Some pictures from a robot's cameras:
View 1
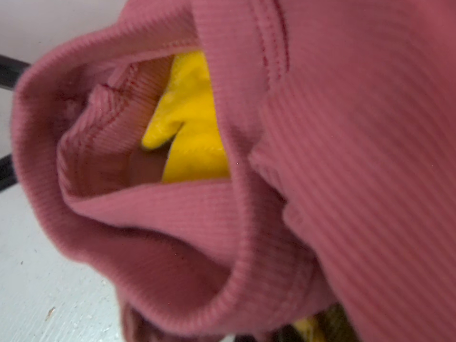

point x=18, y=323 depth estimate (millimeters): 260
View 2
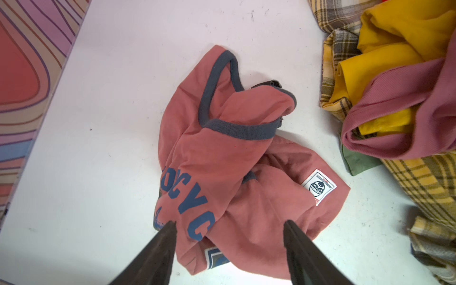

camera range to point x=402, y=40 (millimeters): 214
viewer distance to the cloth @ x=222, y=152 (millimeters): 182
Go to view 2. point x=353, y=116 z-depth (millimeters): 211
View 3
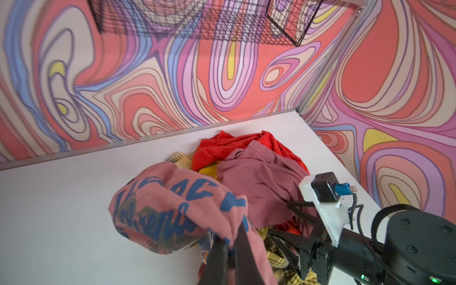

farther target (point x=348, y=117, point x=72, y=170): point x=348, y=117
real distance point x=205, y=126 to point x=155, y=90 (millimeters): 243
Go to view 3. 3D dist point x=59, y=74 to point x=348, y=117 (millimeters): 963
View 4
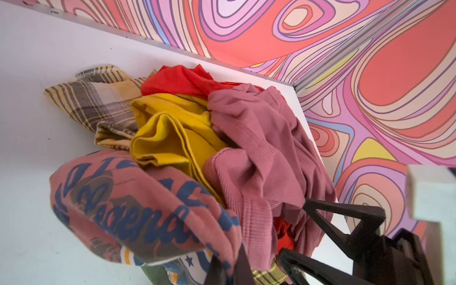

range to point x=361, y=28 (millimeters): 617
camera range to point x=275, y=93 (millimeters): 246
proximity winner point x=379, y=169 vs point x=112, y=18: point x=112, y=18
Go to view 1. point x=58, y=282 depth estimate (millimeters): 261
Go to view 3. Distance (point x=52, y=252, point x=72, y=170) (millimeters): 194
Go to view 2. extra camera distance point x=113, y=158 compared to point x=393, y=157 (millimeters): 68
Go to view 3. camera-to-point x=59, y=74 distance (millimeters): 370
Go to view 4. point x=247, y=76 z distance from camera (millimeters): 597
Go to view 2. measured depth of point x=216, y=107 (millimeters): 259
